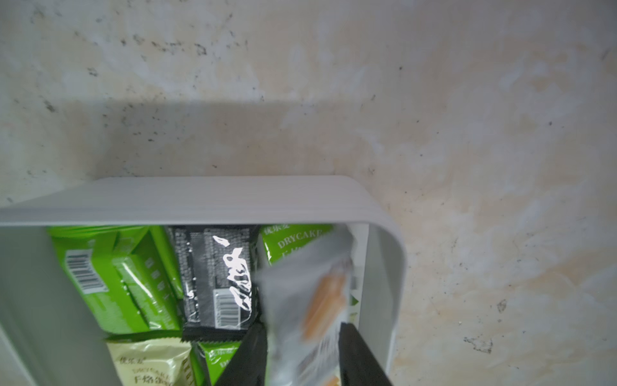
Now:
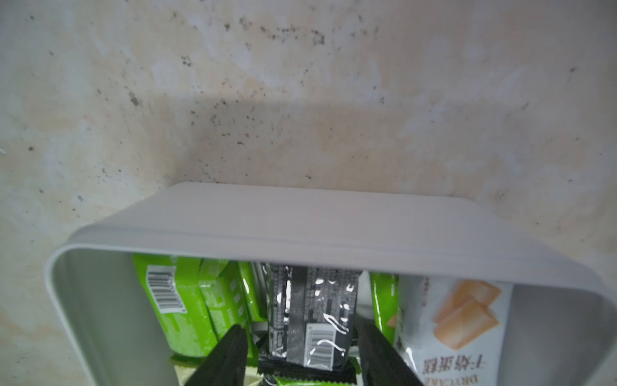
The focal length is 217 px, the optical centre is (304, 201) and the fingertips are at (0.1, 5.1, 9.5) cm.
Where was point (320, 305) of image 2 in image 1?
[222, 271]
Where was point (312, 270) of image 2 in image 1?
[209, 240]
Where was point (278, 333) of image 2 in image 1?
[189, 300]
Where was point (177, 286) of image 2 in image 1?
[94, 266]
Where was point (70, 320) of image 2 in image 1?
out of view
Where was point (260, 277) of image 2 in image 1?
[175, 254]
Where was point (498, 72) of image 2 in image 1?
[347, 72]
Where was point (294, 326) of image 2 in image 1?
[202, 292]
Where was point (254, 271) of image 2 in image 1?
[172, 250]
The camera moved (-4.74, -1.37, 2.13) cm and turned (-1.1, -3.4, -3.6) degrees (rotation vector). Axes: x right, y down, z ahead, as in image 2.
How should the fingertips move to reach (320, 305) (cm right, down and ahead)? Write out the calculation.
Same point in image 1: (222, 271)
Lens distortion: small
Corrected for the turn = (222, 271) rotated by (1.1, 3.4, 3.6) degrees = (233, 260)
Parallax in x = 233 - 320 = -87 px
Pixels from centre = 233 - 304 = -71 px
Depth = (focal length * move right - pixels from centre * move ahead) / parallax = (217 * (-4.74) - (-71) * 2.13) / (-87) = (-1028.58 - (-151.23)) / (-87) = -877.35 / (-87) = 10.1 cm
Right of the camera ≈ 0.8 cm
Down from the camera ≈ 4.5 cm
From the fingertips = (right, down, depth) - fingertips = (0.8, 4.5, 10.1) - (0.1, 5.1, 9.5) = (0.7, -0.6, 0.6) cm
Would the fingertips close on that exact spot? maybe
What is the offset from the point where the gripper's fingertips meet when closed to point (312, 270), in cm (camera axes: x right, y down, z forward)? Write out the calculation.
Same point in image 1: (209, 240)
Lens distortion: small
Corrected for the turn = (209, 240) rotated by (1.1, 3.4, 3.6) degrees = (222, 229)
Parallax in x = 222 - 312 = -90 px
Pixels from centre = 222 - 304 = -82 px
Depth = (focal length * move right - pixels from centre * move ahead) / parallax = (217 * (-4.74) - (-82) * 2.13) / (-90) = (-1028.58 - (-174.66)) / (-90) = -853.92 / (-90) = 9.5 cm
Right of the camera ≈ 0.4 cm
Down from the camera ≈ 2.8 cm
From the fingertips = (right, down, depth) - fingertips = (0.4, 2.8, 9.5) - (0.1, 5.1, 9.5) = (0.3, -2.3, 0.0) cm
Would the fingertips close on that exact spot? no
